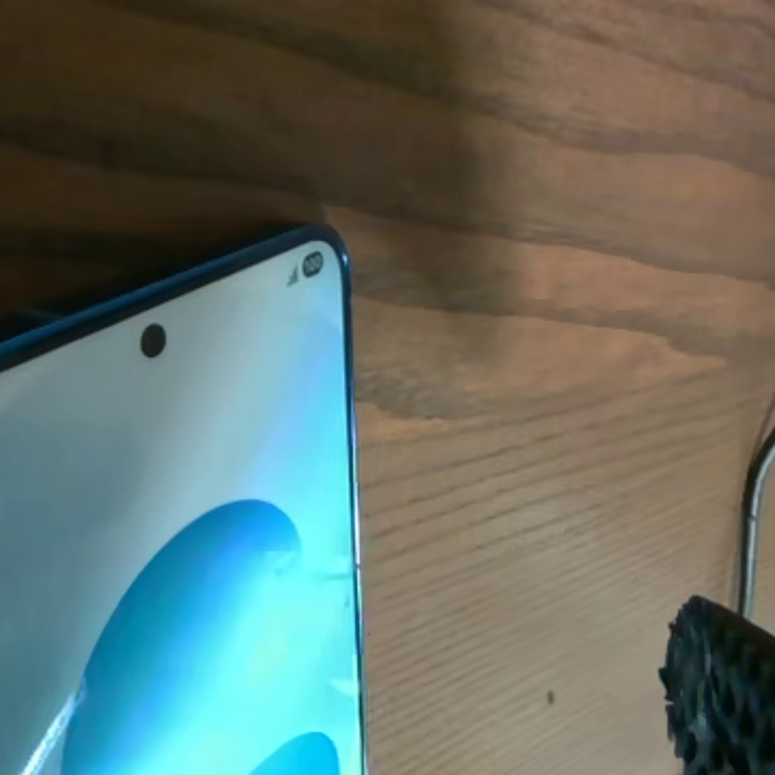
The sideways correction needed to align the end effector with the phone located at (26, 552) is 1.4 in to the left.
